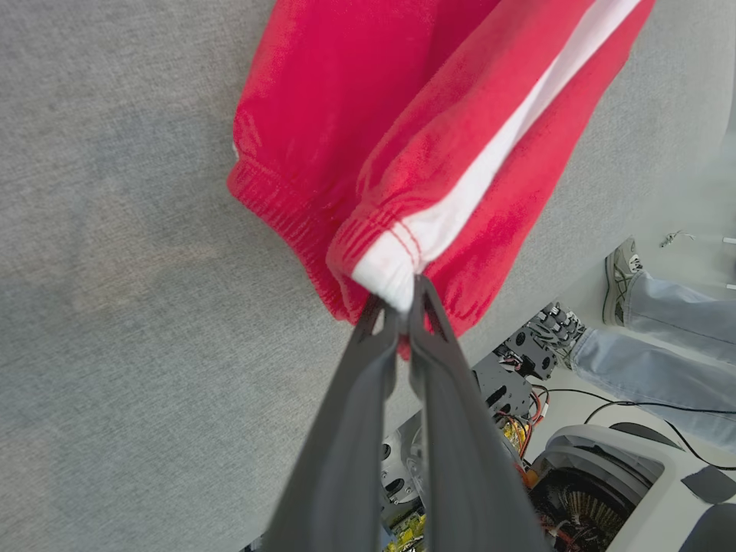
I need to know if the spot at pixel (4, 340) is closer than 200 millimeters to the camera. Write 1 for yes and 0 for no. 1
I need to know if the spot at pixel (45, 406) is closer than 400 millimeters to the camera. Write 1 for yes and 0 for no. 1
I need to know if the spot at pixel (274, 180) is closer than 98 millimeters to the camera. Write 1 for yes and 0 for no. 0
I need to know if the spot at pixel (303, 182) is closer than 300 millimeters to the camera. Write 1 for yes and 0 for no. 1
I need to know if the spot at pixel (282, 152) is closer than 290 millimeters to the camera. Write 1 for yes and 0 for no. 1
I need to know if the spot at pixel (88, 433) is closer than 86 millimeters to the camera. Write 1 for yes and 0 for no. 0
